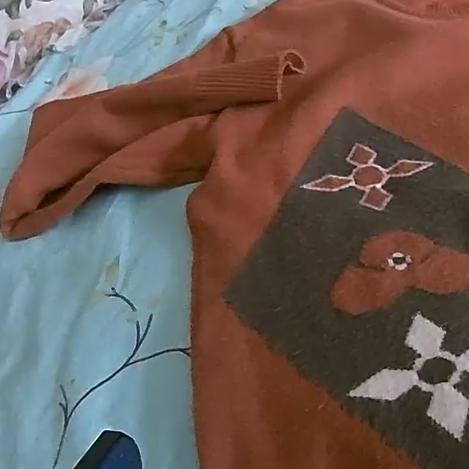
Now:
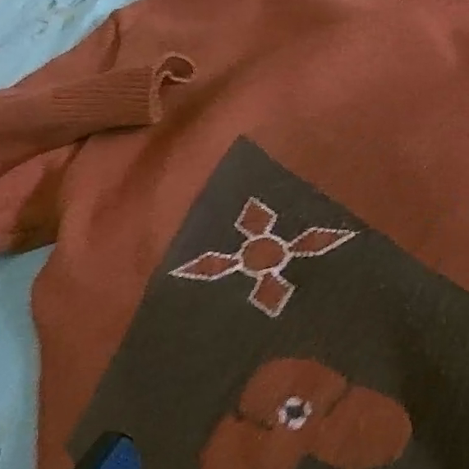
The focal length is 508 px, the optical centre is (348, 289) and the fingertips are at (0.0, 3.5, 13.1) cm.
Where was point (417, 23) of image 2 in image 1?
[466, 35]
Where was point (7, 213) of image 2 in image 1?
[158, 158]
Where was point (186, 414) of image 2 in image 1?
[319, 266]
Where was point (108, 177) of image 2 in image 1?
[245, 131]
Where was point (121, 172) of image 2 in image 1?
[255, 129]
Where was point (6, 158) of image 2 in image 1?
[150, 122]
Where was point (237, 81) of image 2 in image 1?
[336, 74]
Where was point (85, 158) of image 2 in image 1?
[225, 120]
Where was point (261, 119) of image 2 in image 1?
[357, 97]
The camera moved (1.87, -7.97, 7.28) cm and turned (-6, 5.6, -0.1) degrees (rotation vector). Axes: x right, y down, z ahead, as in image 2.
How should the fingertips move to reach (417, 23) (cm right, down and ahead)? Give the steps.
Same point in image 1: (466, 35)
Lens distortion: too large to triangulate
Estimated depth ≈ 27.4 cm
Right of the camera ≈ 4.2 cm
Down from the camera ≈ -16.0 cm
From the fingertips = (right, down, depth) - fingertips = (4.2, -16.0, 27.4) - (0.0, 3.5, 13.1) = (4.2, -19.5, 14.3) cm
Between the fingers? no
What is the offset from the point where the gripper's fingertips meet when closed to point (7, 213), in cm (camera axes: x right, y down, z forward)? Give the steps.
Same point in image 1: (158, 158)
Lens distortion: noticeable, but triangulation still works here
Corrected for the turn = (158, 158) rotated by (6, -5.6, 0.1) degrees = (91, 92)
Disparity in y = 92 - 213 = -121 px
Pixels from centre = 92 - 289 = -197 px
Depth = (focal length · move down - pixels from centre · move ahead) / disparity = (508 · (-7.97) - (-197) · 7.28) / (-121) = (-4048.76 - (-1434.16)) / (-121) = -2614.6 / (-121) = 21.6 cm
Right of the camera ≈ -17.5 cm
Down from the camera ≈ -3.9 cm
From the fingertips = (right, down, depth) - fingertips = (-17.5, -3.9, 21.6) - (0.0, 3.5, 13.1) = (-17.5, -7.4, 8.5) cm
Between the fingers? no
